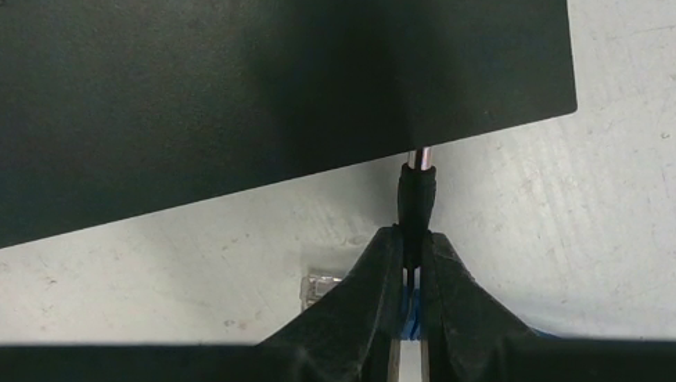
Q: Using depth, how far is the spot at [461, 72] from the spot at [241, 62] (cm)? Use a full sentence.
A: The spot at [241, 62] lies at a distance from the spot at [461, 72] of about 4.1 centimeters.
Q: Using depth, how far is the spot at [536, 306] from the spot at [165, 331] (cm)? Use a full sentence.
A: The spot at [165, 331] lies at a distance from the spot at [536, 306] of about 10.4 centimeters.
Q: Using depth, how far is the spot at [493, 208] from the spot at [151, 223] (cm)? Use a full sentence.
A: The spot at [151, 223] lies at a distance from the spot at [493, 208] of about 8.6 centimeters.
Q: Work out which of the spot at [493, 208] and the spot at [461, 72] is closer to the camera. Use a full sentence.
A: Between the spot at [493, 208] and the spot at [461, 72], the lens is nearest to the spot at [461, 72].
